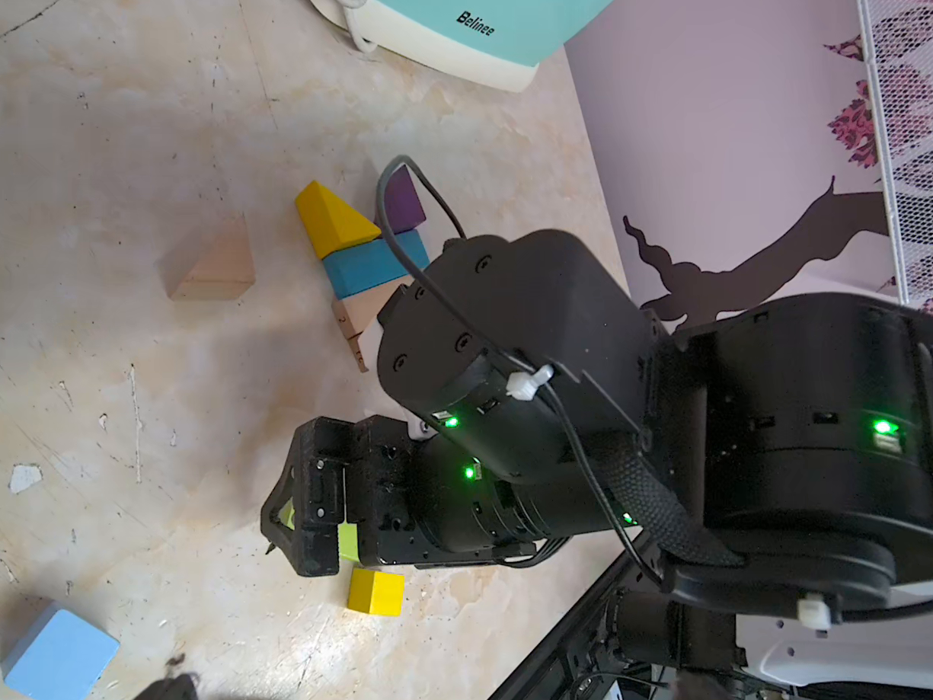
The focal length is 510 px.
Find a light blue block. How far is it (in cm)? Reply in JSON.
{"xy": [55, 665], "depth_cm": 20.9}
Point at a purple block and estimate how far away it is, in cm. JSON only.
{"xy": [405, 212], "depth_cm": 38.9}
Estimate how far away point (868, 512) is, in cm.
12.5
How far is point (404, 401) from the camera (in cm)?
16.0
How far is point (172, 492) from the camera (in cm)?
27.6
